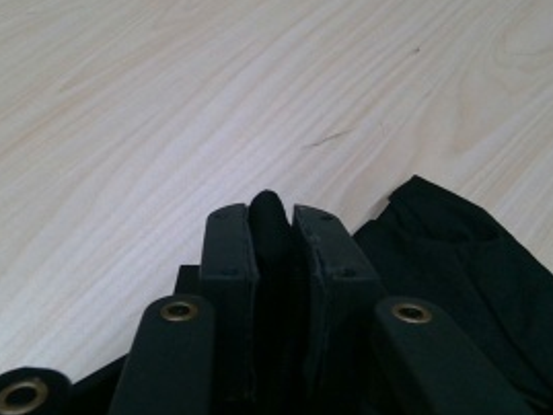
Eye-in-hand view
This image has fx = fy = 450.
Operator: Taking point (447,350) as the closer one, how much farther is point (229,87) (meters)? Tell me briefly.
Robot: The gap is 0.193 m.
Operator: Point (377,128) is how far from the camera (meters)? Tell me briefly.
Robot: About 0.249 m.
Operator: what is distance of point (408,48) to the camera
(Unit: meters) Tell me briefly.
Robot: The depth is 0.281 m.
